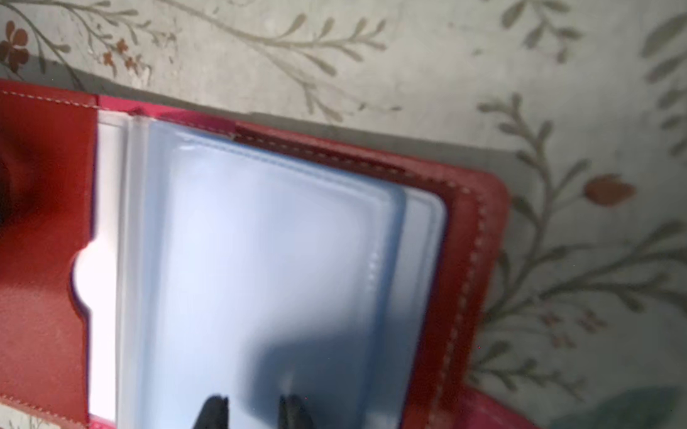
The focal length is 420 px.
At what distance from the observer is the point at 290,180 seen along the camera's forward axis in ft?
0.286

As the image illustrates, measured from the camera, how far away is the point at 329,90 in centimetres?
9.2

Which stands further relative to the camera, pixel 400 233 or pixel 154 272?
pixel 154 272

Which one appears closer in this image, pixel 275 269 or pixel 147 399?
pixel 275 269

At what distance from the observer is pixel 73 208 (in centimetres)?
10.8

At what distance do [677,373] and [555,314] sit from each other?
1.9 centimetres

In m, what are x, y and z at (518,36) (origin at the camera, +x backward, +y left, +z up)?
(-0.081, -0.030, 0.030)

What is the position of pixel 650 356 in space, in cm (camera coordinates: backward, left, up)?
(-8.7, -5.1, -2.2)

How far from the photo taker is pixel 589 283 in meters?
0.087

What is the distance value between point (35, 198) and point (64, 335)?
0.042 metres

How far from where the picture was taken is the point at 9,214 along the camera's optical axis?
11.1 cm

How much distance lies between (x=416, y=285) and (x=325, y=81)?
44 mm

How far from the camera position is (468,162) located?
8.8 cm

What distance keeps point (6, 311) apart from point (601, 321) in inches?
6.19

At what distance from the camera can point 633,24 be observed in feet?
0.253

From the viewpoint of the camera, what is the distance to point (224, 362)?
103 mm

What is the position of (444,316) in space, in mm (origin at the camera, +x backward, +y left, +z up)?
(-88, -18, -18)

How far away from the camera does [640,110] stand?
3.13 inches

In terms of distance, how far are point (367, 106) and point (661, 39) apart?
0.047 meters

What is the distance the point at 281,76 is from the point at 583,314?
0.073 m

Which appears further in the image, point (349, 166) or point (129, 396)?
point (129, 396)
